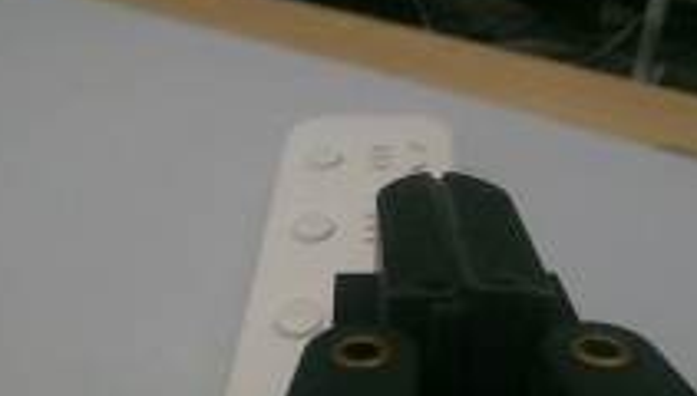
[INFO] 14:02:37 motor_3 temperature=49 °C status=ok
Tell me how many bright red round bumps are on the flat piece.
The bumps are white, not red.
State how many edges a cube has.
A cube has 12 edges.
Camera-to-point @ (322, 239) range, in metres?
The point @ (322, 239) sits about 0.247 metres away.
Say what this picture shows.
A black gripper is held over a long white piece with round bumps and raised marks, lying on a pale grey surface.
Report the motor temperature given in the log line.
The motor temperature is 49 °C.
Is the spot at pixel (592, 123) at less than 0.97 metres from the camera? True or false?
True.
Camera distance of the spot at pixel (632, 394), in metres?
0.063 metres from the camera.
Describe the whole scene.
A black gripper with brass-coloured rings reaches in from the bottom, over a white piece with rounded corners. The piece lies on a pale grey tabletop with a wood-coloured edge. Beyond the edge it is dark, with some thin cable-like lines.
